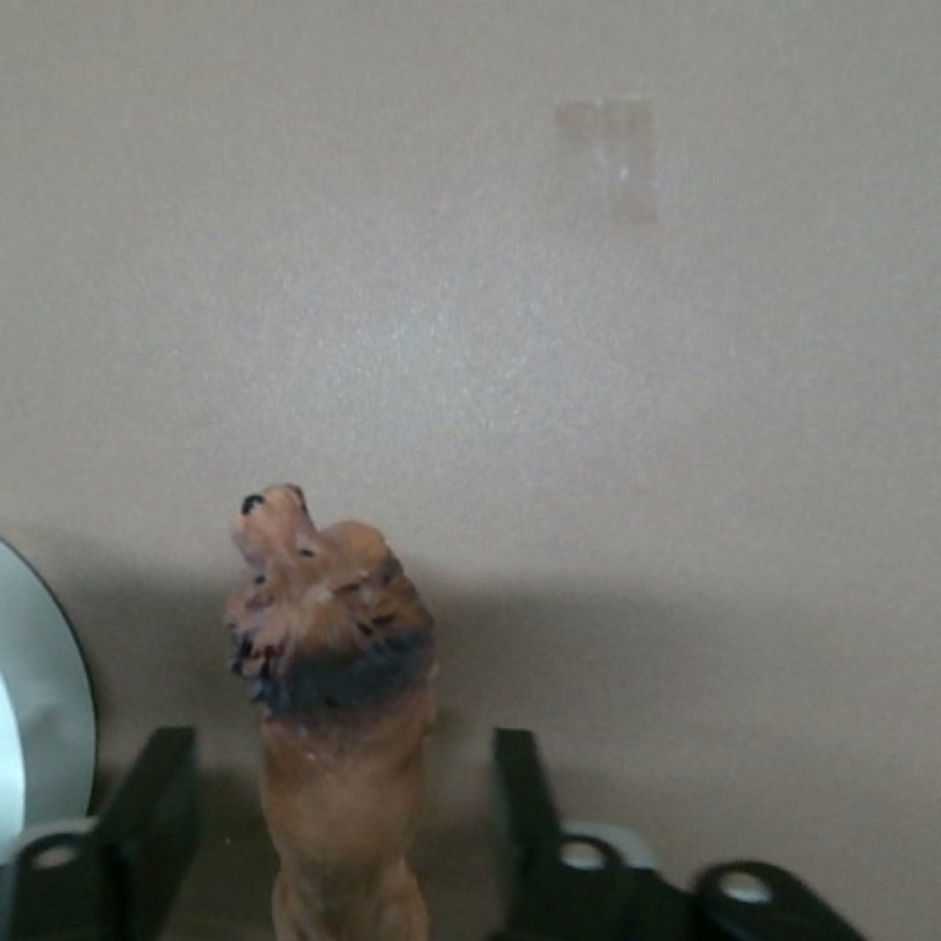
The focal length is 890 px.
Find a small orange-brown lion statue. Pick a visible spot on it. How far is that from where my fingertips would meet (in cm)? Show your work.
Where the fingertips would meet: pixel (342, 776), depth ≈ 16.4 cm
Small orange-brown lion statue: pixel (332, 631), depth ≈ 12.6 cm
Forward = object depth − fingertip depth = 12.6 − 16.4 = -3.8 cm
Right of the fingertips ≈ 0.1 cm
Down from the fingertips ≈ -3.5 cm
Total distance = √(forward² + right² + down²) = √((-3.8)² + 0.1² + (-3.5)²) = 5.2 cm
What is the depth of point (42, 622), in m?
0.188
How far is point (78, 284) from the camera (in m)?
0.205
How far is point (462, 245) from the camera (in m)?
0.204
